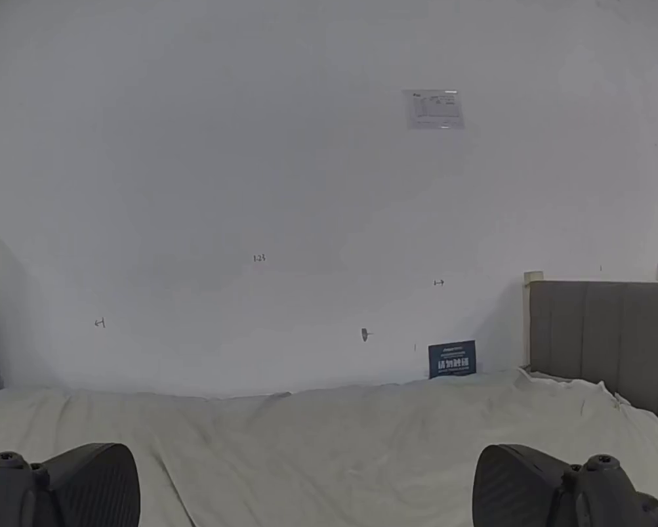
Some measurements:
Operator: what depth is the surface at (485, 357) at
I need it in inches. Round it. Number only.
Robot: 49
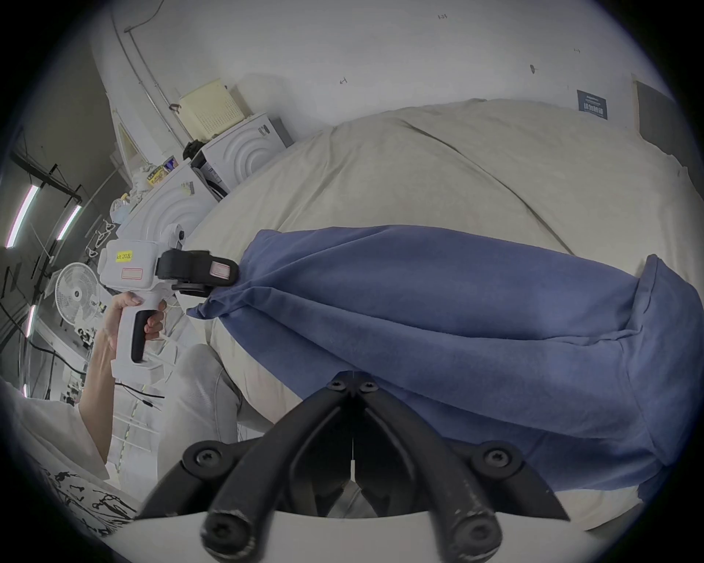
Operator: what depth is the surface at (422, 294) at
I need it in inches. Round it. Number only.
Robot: 6
